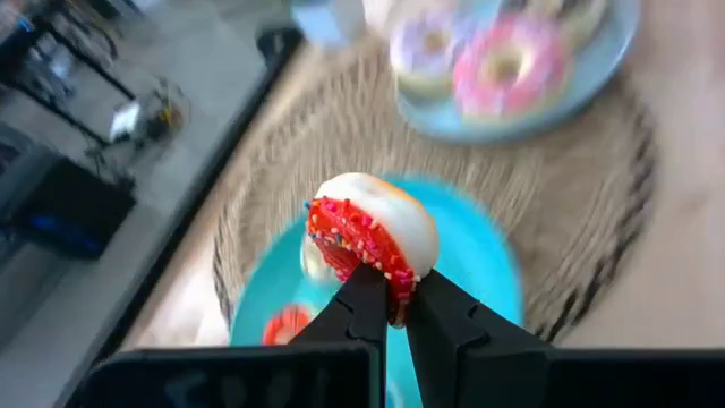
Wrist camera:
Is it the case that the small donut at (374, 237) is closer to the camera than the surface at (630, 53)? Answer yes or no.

yes

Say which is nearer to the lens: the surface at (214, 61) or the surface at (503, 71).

the surface at (503, 71)

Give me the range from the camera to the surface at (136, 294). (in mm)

approximately 379 mm

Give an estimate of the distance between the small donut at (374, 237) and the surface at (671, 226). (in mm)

approximately 200 mm

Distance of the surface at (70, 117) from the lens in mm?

approximately 3329 mm

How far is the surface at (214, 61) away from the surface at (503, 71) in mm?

approximately 3704 mm

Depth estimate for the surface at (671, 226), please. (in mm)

approximately 201 mm

